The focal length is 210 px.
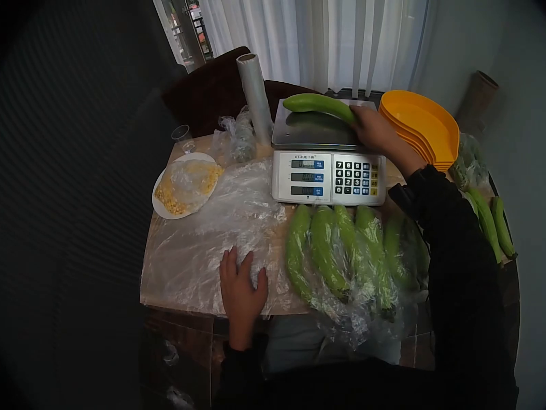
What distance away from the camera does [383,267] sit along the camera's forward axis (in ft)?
1.24

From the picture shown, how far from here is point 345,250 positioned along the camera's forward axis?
16.76 inches

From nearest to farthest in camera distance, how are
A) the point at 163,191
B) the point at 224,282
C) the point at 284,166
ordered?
the point at 224,282, the point at 284,166, the point at 163,191

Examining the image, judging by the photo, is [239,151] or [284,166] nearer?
[284,166]

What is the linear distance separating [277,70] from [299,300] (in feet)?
6.47

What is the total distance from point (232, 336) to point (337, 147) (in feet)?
1.62

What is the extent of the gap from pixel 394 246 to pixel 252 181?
398 millimetres

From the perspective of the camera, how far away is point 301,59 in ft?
5.12

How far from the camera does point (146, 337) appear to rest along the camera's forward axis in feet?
3.45

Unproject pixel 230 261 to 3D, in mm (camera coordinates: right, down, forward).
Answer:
(-100, 128, 464)

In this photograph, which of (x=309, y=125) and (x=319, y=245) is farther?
(x=309, y=125)

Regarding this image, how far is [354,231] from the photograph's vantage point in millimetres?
433

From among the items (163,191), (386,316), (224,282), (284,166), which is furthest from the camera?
(163,191)

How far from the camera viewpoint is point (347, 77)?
5.437 feet

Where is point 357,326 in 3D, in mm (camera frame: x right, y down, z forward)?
(166, 242, 344)

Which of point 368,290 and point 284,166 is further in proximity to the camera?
point 284,166

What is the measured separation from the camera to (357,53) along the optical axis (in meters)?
1.39

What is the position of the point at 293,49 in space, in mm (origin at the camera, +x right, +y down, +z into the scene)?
(151, -1394, 1502)

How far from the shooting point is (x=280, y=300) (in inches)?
16.83

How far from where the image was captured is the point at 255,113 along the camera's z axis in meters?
0.54

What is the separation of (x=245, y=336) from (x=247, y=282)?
0.395 ft

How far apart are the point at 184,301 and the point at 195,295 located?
0.121ft

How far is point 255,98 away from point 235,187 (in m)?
0.25
